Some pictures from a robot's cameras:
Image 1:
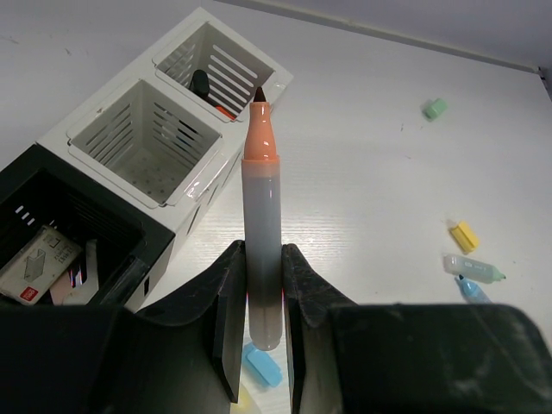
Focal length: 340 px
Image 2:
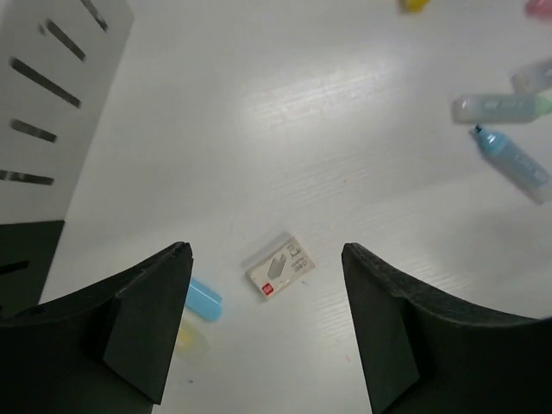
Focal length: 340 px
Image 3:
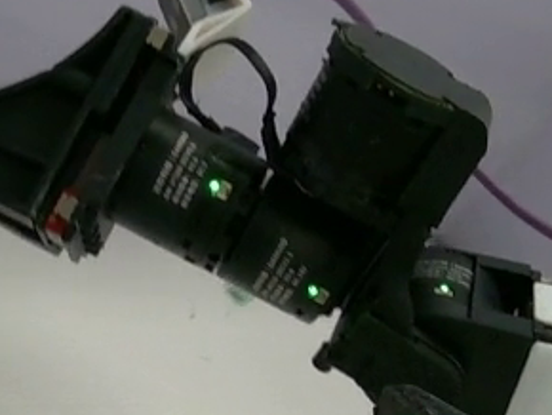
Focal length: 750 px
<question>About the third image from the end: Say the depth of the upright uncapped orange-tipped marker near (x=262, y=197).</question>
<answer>11.8 centimeters</answer>
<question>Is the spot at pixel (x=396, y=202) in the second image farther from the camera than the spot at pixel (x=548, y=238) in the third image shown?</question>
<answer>no</answer>
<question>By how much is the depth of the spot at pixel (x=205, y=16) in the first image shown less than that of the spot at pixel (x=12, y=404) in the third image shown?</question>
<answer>20.9 centimeters</answer>
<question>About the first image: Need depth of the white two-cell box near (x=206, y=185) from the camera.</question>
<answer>24.2 centimeters</answer>
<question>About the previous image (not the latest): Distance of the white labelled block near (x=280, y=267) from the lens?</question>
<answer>28.9 centimeters</answer>
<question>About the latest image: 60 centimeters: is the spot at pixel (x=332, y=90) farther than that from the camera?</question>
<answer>no</answer>
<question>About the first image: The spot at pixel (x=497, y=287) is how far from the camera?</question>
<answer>48.1 centimeters</answer>
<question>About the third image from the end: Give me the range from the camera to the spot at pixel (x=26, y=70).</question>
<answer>35.8 centimeters</answer>
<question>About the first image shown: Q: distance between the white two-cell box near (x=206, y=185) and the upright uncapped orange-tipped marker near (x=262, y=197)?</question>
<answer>13.2 centimeters</answer>
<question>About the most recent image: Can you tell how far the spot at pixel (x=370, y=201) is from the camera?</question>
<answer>29.9 centimeters</answer>
